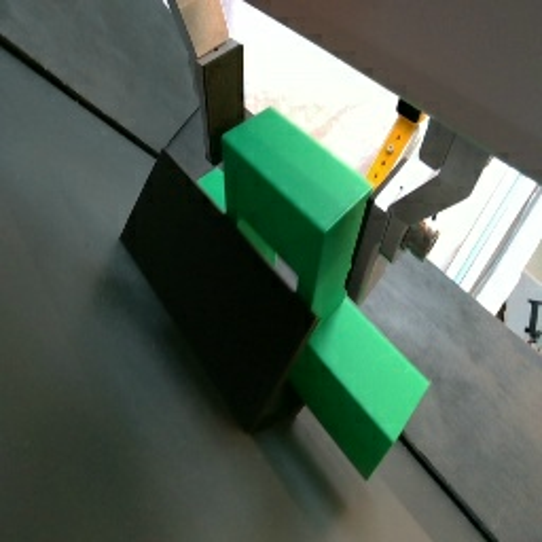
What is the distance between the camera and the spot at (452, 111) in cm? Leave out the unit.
6.3
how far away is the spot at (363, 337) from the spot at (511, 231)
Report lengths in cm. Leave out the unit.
46.3
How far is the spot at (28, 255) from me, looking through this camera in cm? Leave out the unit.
12.5
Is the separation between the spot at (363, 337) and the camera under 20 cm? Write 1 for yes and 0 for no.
1
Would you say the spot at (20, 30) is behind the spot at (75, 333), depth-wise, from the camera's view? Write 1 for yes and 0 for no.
1
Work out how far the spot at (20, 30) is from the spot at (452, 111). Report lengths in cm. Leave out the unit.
43.8
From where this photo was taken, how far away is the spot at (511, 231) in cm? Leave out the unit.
49.0
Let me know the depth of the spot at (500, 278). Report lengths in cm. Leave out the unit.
48.9
